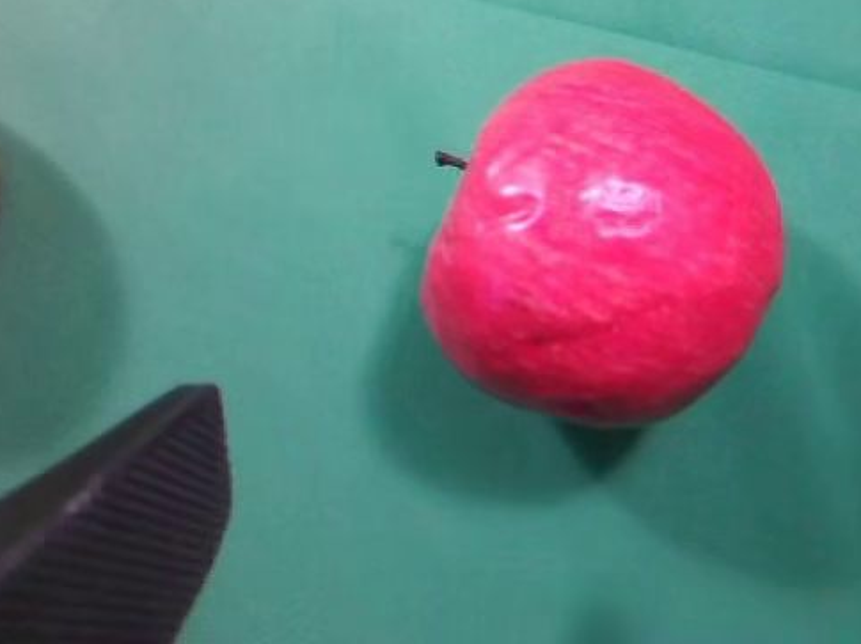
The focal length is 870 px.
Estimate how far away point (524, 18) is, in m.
0.238
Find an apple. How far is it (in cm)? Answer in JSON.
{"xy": [604, 242], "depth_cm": 15.5}
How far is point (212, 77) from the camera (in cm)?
23.6
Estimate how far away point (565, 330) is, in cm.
15.7
